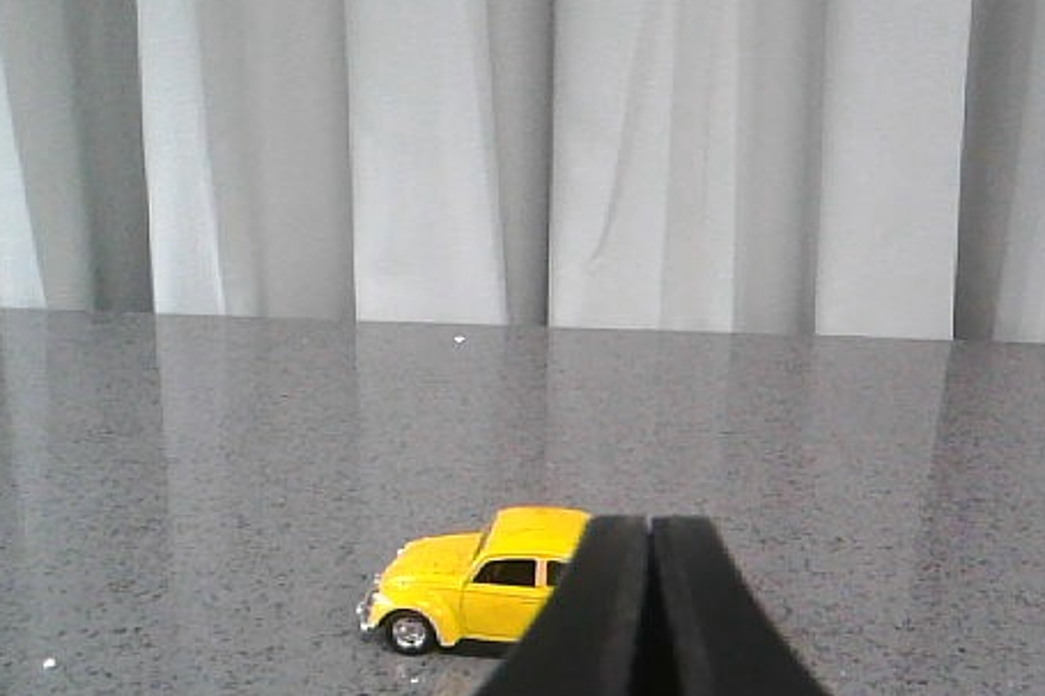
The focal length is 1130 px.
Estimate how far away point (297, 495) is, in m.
0.500
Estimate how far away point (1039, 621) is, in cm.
42.0
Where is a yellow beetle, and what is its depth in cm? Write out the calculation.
Position in the image: (483, 582)
Endpoints: (468, 534), (483, 638)
Size in the image = sqrt((483 - 468)^2 + (638 - 534)^2) = 105 px
True size: about 3.8 cm
Distance = focal length * true size / size in the image = 1130 * 3.8 / 105 = 40.9 cm
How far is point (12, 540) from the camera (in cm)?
44.8
